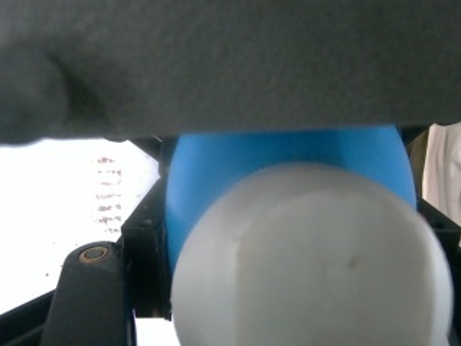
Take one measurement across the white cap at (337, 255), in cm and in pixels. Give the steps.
Real size ≈ 4.9 cm
Endpoints: (180, 255), (444, 255)
Size in pixels = 444 - 180 = 264 px
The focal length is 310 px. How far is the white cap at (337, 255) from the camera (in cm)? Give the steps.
Distance from the camera = focal length · real size / size in pixels = 310 · 4.9 / 264 = 5.8 cm
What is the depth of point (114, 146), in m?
0.290
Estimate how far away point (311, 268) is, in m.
0.053
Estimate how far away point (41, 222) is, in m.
0.296
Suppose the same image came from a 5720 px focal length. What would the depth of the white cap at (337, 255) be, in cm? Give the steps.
Distance from the camera = focal length · real size / size in pixels = 5720 · 4.9 / 264 = 106.2 cm
